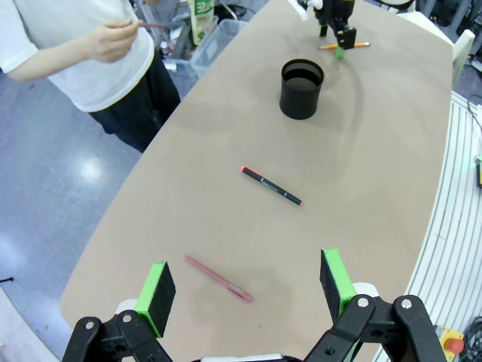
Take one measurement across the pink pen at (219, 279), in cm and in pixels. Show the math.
Actual size ≈ 14.4 cm
Edges: (185, 257), (252, 301)
Size in pixels = √((252 − 185)² + (301 − 257)²) = 80 px
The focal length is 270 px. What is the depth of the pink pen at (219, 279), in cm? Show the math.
Distance = focal length × actual size ÷ size in pixels = 270 × 14.4 ÷ 80 = 48.6 cm
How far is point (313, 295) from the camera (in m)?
0.445
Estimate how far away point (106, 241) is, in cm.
51.2
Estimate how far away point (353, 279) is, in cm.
44.6
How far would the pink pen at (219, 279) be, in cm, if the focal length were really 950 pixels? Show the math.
Distance = focal length × actual size ÷ size in pixels = 950 × 14.4 ÷ 80 = 171.0 cm
